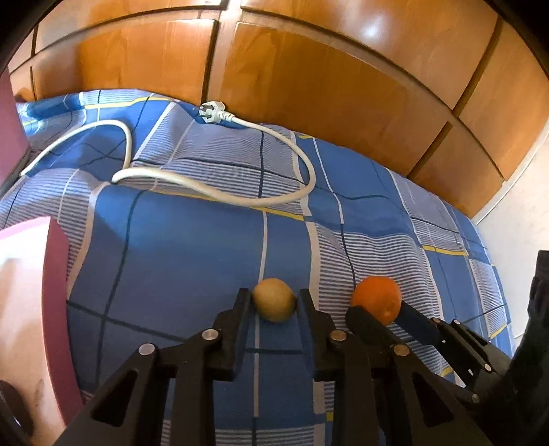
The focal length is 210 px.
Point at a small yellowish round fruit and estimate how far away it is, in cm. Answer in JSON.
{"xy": [273, 296], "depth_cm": 11.4}
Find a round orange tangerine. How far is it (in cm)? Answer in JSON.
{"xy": [378, 294], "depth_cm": 12.7}
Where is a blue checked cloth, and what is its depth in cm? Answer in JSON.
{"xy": [161, 257], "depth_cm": 12.1}
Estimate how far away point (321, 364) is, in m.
0.066
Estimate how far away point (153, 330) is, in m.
0.100
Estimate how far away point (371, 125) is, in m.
0.267
